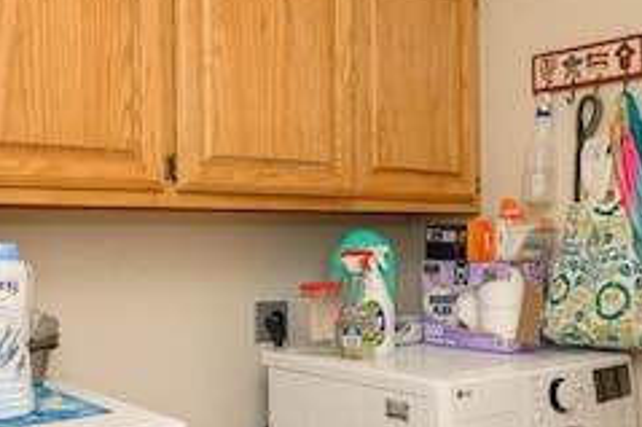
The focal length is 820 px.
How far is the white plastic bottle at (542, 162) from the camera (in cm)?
220.7
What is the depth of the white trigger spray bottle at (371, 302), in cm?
194.0
